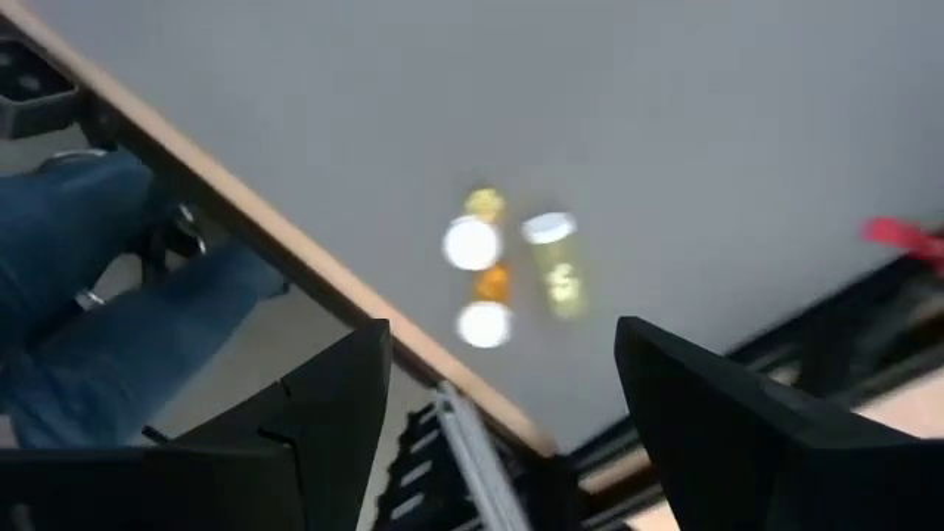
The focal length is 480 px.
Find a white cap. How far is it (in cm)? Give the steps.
Location: (469, 241)
Opposite edges: (447, 232), (497, 257)
Size in the image = sqrt((497 - 447)^2 + (257 - 232)^2) = 56 px
Physical size: about 2.7 cm
Distance = focal length * physical size / size in the image = 480 * 2.7 / 56 = 23.1 cm
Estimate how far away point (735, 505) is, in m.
0.07
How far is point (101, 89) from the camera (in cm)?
28.9
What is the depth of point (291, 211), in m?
0.31
